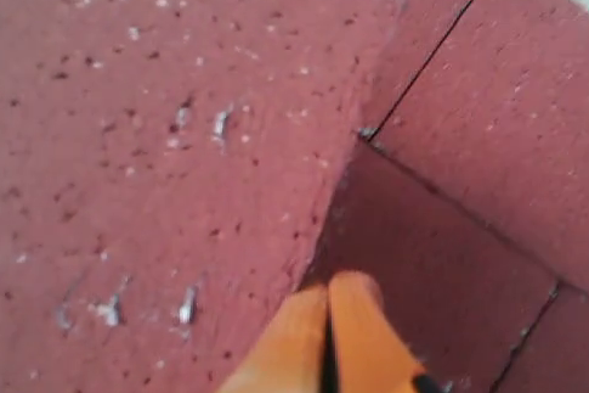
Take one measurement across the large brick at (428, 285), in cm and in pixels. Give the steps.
Physical size ≈ 10.1 cm
Endpoints: (329, 213), (512, 345)
Size in pixels = √((512 - 329)² + (345 - 213)²) = 226 px
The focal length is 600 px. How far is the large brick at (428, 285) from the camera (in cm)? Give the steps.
Distance from the camera = focal length × physical size / size in pixels = 600 × 10.1 / 226 = 26.8 cm
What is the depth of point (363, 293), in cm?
10.7
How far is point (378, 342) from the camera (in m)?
0.090
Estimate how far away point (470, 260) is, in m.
0.268
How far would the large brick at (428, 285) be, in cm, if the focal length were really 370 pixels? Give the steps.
Distance from the camera = focal length × physical size / size in pixels = 370 × 10.1 / 226 = 16.5 cm
